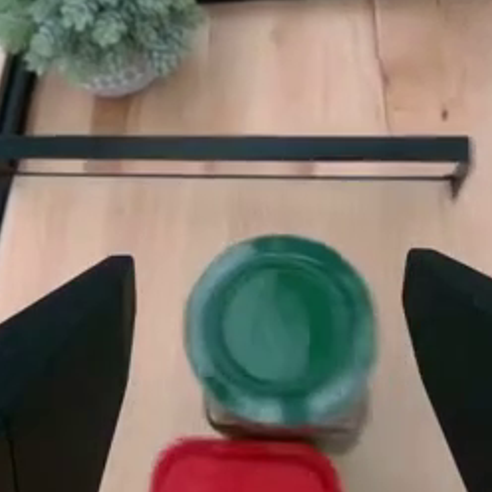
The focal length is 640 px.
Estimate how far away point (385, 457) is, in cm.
22.6
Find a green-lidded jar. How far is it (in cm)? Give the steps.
Position in the image: (278, 322)
Edges: (184, 326), (373, 347)
Apparent size = sqrt((373 - 184)**2 + (347 - 326)**2) = 190 px
Actual size ~ 4.3 cm
Distance from the camera = focal length * actual size / apparent size = 640 * 4.3 / 190 = 14.5 cm
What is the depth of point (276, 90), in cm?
47.8
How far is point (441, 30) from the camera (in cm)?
48.5
